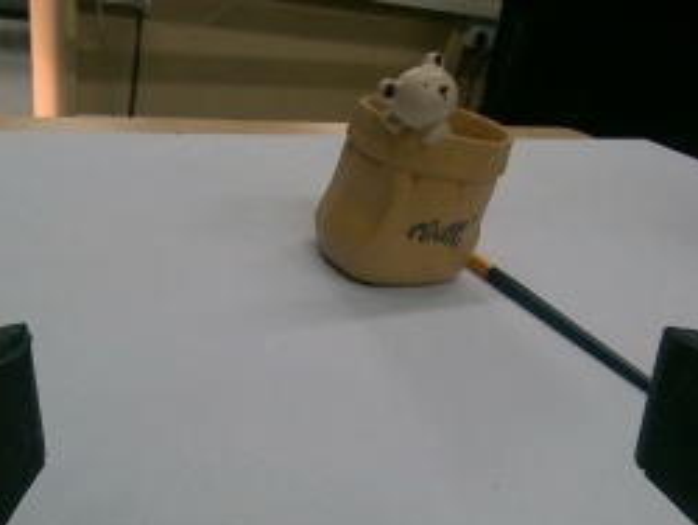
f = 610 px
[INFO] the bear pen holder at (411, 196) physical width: 72 mm.
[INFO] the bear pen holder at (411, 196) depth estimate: 273 mm.
